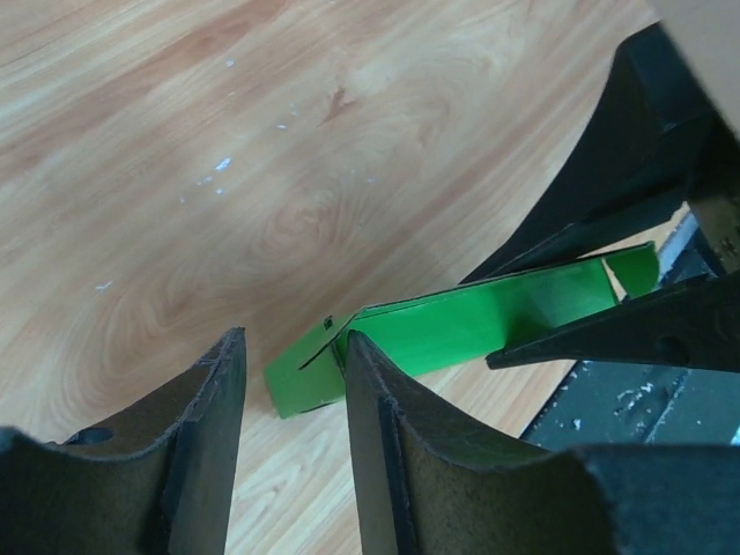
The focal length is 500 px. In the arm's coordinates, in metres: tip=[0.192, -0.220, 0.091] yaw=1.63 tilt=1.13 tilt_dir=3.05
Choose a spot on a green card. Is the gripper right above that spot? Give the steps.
Green card: at (435, 330)
Where the gripper would land: (238, 357)
Offset right in the picture ≈ 0.048 m
Offset up in the picture ≈ 0.005 m
Picture right, in the arm's axes = (cos(yaw), sin(yaw)) = (cos(1.63), sin(1.63)) = (-0.059, 0.998)
Picture up, in the arm's axes = (-sin(yaw), cos(yaw)) = (-0.998, -0.059)
Move = offset right × picture right + offset up × picture up = 0.048 × (-0.059, 0.998) + 0.005 × (-0.998, -0.059) = (-0.008, 0.048) m
Goal = tip + move = (0.192, -0.220) + (-0.008, 0.048) = (0.184, -0.172) m
Length of the move = √((-0.008)² + 0.048²) = 0.049 m
Lined up (within 0.02 m)? 0.049 ≥ 0.02, so no
